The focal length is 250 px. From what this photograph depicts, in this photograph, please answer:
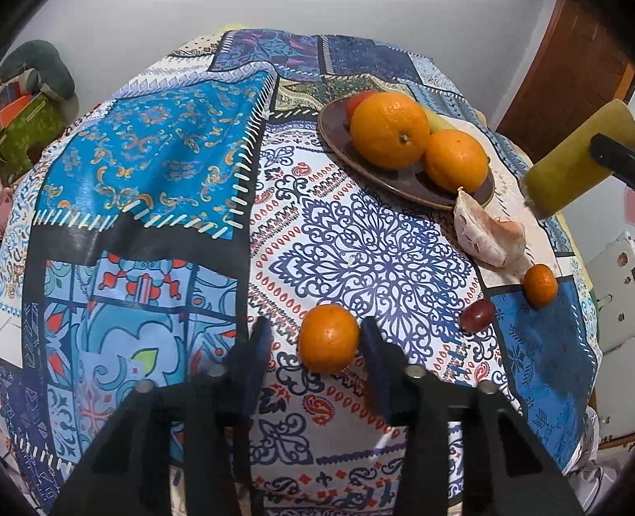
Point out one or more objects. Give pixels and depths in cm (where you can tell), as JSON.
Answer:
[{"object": "pomelo segment", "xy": [490, 237], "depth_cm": 15.8}, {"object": "red grape", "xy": [475, 315], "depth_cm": 13.6}, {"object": "wooden door", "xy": [579, 69]}, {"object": "white appliance", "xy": [615, 290]}, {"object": "dark plate", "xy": [337, 130], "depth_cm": 21.6}, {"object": "blue patchwork tablecloth", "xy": [152, 158], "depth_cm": 15.8}]

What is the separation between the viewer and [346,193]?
0.605 ft

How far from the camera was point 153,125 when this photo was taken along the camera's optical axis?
175mm

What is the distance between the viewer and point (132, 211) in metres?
0.129

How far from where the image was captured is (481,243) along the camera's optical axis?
156mm

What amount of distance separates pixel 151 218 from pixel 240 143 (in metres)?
0.096

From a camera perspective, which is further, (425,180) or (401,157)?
(425,180)

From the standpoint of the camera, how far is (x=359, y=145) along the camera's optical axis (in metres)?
0.186

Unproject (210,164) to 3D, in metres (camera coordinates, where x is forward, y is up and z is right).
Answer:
(0.185, 0.077, -0.088)

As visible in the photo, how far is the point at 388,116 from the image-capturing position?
6.40 inches

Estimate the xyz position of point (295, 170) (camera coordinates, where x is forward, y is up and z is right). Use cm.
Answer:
(18.6, 6.7, -1.7)

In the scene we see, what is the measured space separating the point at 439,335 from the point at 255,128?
8.93 inches

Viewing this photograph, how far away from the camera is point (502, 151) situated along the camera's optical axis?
0.299 meters

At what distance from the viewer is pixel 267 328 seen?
11.2 cm

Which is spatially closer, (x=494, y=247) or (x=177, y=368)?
(x=177, y=368)

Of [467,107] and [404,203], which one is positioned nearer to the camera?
[404,203]

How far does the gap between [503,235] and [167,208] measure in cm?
26.2

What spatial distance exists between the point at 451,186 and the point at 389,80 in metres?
0.324
